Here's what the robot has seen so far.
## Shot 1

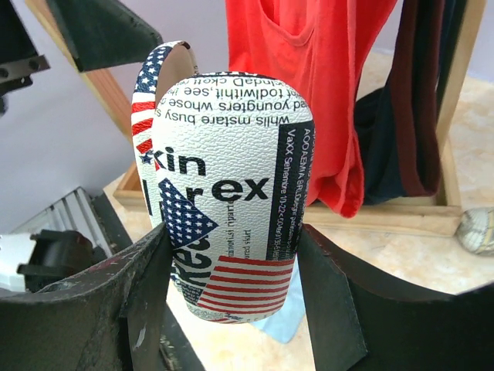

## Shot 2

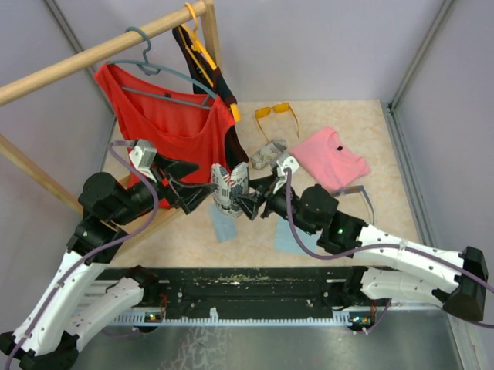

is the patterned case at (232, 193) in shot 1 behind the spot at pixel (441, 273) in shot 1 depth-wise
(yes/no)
no
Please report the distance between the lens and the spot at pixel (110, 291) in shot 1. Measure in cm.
7.4 cm
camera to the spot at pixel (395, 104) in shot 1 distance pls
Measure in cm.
24.1 cm
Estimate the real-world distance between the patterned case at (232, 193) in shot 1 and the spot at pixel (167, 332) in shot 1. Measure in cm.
40.2 cm
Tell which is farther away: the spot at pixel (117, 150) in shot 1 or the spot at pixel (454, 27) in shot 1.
the spot at pixel (117, 150) in shot 1
